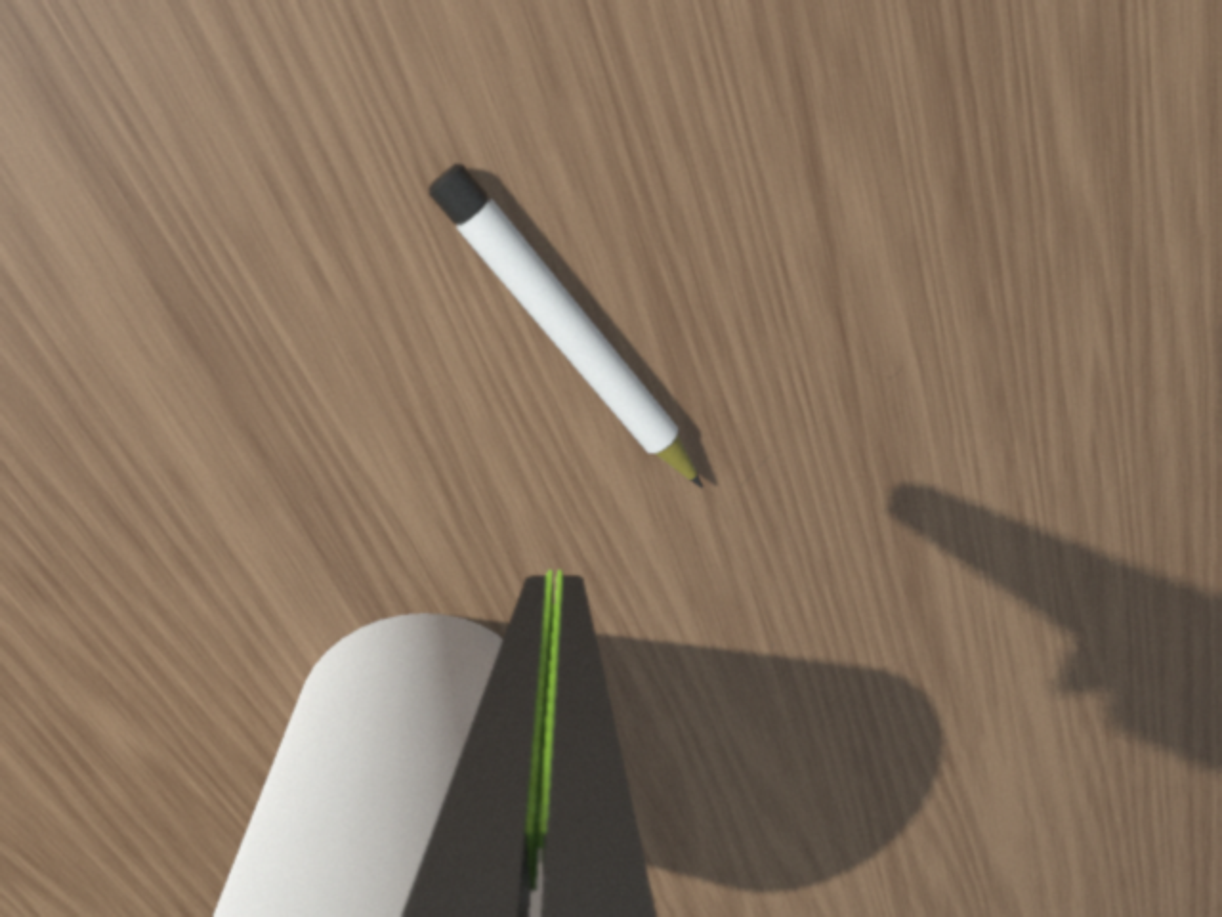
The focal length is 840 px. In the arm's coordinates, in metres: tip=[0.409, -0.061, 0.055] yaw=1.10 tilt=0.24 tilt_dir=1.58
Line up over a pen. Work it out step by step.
Pen: at (558, 314)
Where the gripper would land: (491, 382)
Error right in the image ≈ 0.015 m
Error up in the image ≈ 0.018 m
Image right, in the arm's axes = (cos(yaw), sin(yaw)) = (cos(1.10), sin(1.10)) = (0.454, 0.891)
Image up, in the arm's axes = (-sin(yaw), cos(yaw)) = (-0.891, 0.454)
Move = error right × image right + error up × image up = 0.015 × (0.454, 0.891) + 0.018 × (-0.891, 0.454) = (-0.009, 0.022) m
Goal = tip + move = (0.409, -0.061) + (-0.009, 0.022) = (0.400, -0.039) m
Distance to move = √((-0.009)² + 0.022²) = 0.024 m
Lined up to begin with (within 0.02 m)? 0.024 ≥ 0.02, so no
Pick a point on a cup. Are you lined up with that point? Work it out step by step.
Cup: at (363, 772)
Where the gripper would land: (491, 382)
Error right in the image ≈ -0.033 m
Error up in the image ≈ -0.054 m
Image right, in the arm's axes = (cos(yaw), sin(yaw)) = (cos(1.10), sin(1.10)) = (0.454, 0.891)
Image up, in the arm's axes = (-sin(yaw), cos(yaw)) = (-0.891, 0.454)
Move = error right × image right + error up × image up = -0.033 × (0.454, 0.891) + (-0.054) × (-0.891, 0.454) = (0.033, -0.054) m
Goal = tip + move = (0.409, -0.061) + (0.033, -0.054) = (0.442, -0.115) m
Distance to move = √(0.033² + (-0.054)²) = 0.063 m
Lined up (within 0.02 m)? 0.063 ≥ 0.02, so no
